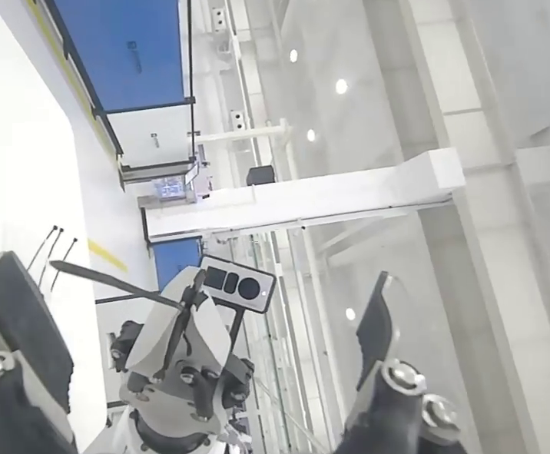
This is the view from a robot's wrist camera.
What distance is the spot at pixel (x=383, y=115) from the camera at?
4.16 m.
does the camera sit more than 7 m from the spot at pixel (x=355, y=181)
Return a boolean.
False
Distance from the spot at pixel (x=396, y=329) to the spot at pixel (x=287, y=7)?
5.82 m.
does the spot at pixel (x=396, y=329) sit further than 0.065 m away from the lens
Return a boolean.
True
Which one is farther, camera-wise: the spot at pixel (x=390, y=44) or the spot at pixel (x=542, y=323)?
The spot at pixel (x=390, y=44).
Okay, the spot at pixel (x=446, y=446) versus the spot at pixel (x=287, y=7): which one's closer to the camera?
The spot at pixel (x=446, y=446).
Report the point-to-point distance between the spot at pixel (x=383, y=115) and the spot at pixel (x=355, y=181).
0.89 m.
